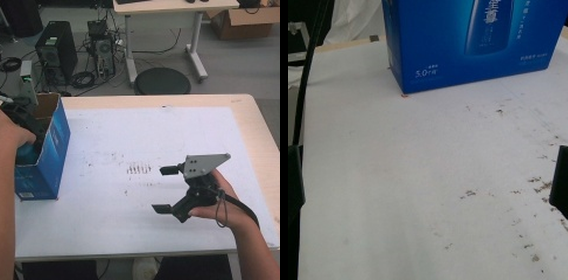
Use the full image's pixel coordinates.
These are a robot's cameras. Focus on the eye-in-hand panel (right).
Q: Give me the range from the camera to the white sheet at column 418, row 175.
A: Depth: 10.7 inches.
Q: Find the real distance, not the image one, between the white sheet at column 418, row 175 and the point at column 416, row 29.
A: Around 7.3 inches.
Q: Given the point at column 461, row 114 and the point at column 500, row 261, return the one farther from the camera.
A: The point at column 461, row 114, by depth.
Q: Which lies at the greater depth: the point at column 508, row 215 or the point at column 416, row 29?
A: the point at column 416, row 29
Q: Can you tell if the point at column 379, row 99 is more than 10 inches away from the camera?
A: yes
Q: So is the point at column 339, row 105 further from the camera than 9 inches, would you say?
A: yes
